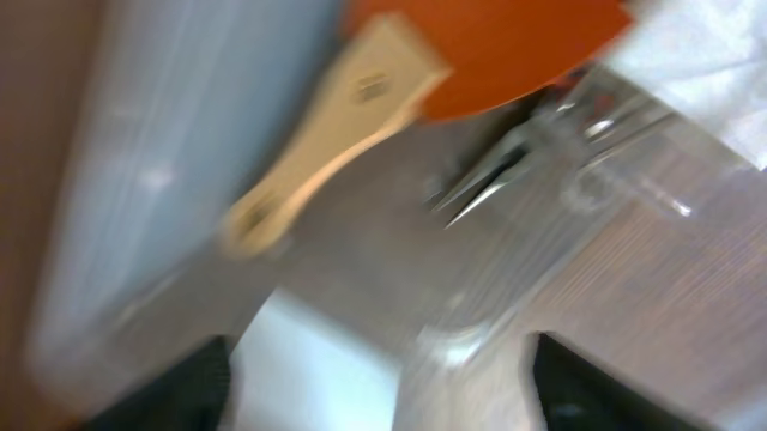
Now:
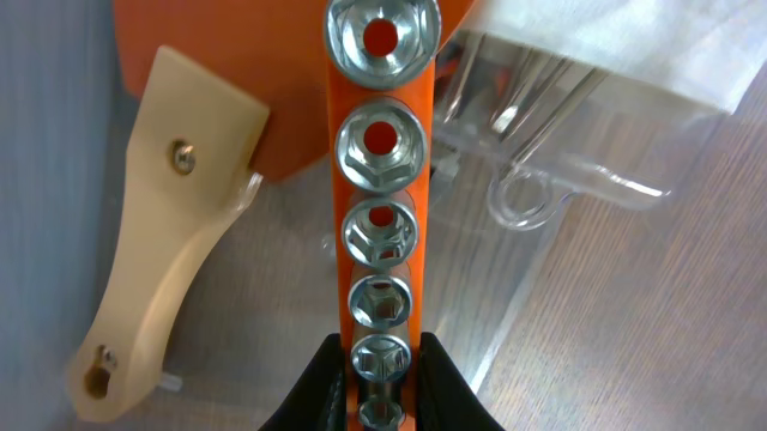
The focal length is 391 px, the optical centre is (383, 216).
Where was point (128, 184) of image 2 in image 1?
[332, 93]
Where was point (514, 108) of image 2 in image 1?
[606, 122]
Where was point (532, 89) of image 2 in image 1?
[623, 113]
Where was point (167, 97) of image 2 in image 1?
[381, 44]
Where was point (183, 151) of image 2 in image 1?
[379, 81]
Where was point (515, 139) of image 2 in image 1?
[599, 145]
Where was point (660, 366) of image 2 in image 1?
[646, 364]
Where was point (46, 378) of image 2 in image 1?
[205, 210]
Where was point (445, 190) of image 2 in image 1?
[532, 166]
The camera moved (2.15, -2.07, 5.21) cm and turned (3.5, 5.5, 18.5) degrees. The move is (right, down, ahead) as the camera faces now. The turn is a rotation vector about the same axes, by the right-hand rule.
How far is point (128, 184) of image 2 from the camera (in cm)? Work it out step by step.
Match in image 1: (332, 93)
Lens distortion: small
Without the rotation = (332, 93) rotated by (-3.5, -5.5, -18.5) degrees = (262, 145)
Disparity in x = 262 - 128 = 134 px
Pixels from centre = 262 - 383 = -121 px
Depth = (focal length * move right - pixels from centre * move ahead) / disparity = (391 * 2.15 - (-121) * 5.21) / 134 = (840.65 - (-630.41)) / 134 = 1471.06 / 134 = 11.0 cm
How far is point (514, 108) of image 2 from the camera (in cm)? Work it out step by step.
Match in image 1: (606, 122)
Lens distortion: small
Without the rotation = (606, 122) rotated by (-3.5, -5.5, -18.5) degrees = (522, 94)
Disparity in y = 94 - 108 = -14 px
Pixels from centre = 94 - 216 = -122 px
Depth = (focal length * move down - pixels from centre * move ahead) / disparity = (391 * (-2.07) - (-122) * 5.21) / (-14) = (-809.37 - (-635.62)) / (-14) = -173.75 / (-14) = 12.4 cm
